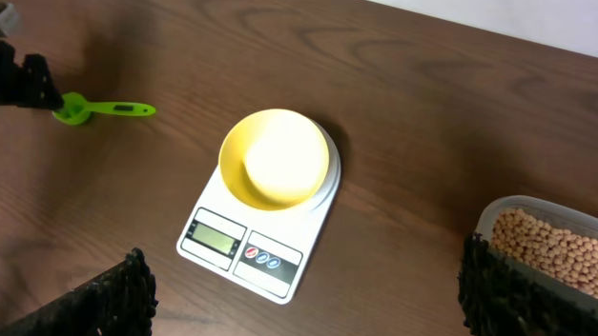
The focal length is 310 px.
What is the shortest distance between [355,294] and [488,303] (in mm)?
305

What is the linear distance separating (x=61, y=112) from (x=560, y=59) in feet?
2.385

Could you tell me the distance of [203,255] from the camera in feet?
1.194

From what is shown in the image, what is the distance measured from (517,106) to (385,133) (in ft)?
0.629

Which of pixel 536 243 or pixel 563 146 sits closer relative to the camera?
pixel 536 243

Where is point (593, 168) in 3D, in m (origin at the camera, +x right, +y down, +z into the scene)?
(0.378, 0.001, 0.395)

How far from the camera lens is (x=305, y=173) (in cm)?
36.1

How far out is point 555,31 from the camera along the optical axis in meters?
0.442

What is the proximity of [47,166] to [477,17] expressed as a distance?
67.0cm

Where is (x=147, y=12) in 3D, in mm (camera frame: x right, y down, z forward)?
(-263, -270, 530)

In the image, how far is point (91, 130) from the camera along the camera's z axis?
0.451 m

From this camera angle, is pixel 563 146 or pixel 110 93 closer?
pixel 563 146

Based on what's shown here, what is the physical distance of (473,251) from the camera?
0.087m

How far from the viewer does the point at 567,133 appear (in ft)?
1.358

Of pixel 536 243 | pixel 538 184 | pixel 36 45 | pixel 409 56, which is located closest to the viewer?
pixel 536 243

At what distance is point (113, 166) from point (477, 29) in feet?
1.918

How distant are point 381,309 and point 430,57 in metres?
0.366

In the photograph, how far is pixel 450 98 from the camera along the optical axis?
44.2cm

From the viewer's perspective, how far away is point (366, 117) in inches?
17.20

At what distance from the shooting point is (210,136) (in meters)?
0.437

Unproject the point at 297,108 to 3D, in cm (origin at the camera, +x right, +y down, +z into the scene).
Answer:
(-0.3, -8.5, 44.7)

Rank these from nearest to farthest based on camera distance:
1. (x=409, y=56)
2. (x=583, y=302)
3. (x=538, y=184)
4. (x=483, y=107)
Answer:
(x=583, y=302)
(x=538, y=184)
(x=483, y=107)
(x=409, y=56)

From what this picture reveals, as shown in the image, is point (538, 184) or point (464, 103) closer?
point (538, 184)
